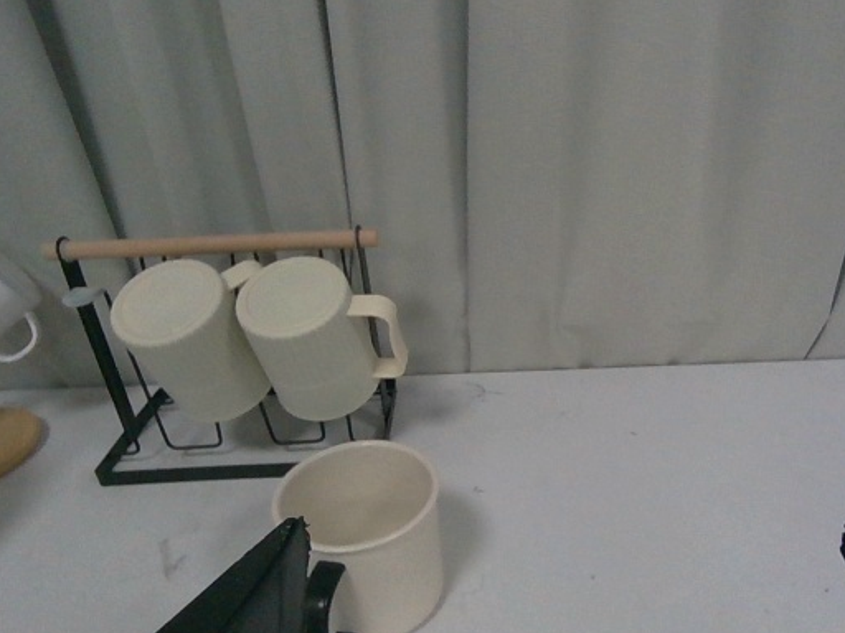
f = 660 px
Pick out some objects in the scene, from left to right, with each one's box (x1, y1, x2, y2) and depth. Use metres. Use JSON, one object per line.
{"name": "black metal mug rack", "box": [46, 226, 396, 486], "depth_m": 0.480}
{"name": "white mug", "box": [111, 259, 271, 422], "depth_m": 0.414}
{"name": "white mug", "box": [236, 257, 408, 422], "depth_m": 0.417}

